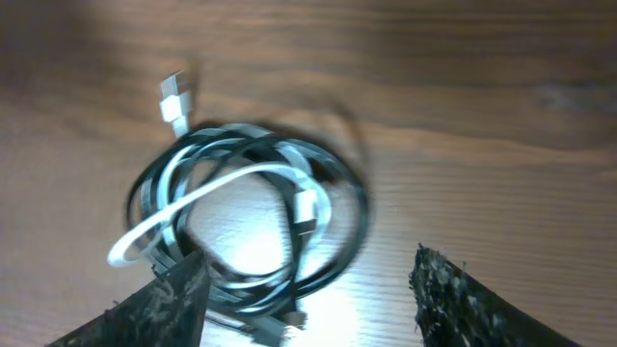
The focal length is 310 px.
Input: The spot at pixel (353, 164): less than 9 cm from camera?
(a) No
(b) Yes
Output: a
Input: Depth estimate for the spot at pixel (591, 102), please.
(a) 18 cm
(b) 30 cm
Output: a
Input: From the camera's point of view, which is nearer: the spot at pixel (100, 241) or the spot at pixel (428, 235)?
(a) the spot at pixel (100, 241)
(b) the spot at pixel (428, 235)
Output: b
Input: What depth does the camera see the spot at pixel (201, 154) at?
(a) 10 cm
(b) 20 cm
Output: b
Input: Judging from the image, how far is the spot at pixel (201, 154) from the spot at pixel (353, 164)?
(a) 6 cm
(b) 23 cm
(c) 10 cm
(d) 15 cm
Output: c
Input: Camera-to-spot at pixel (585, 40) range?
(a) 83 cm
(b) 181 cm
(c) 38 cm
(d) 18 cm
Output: d
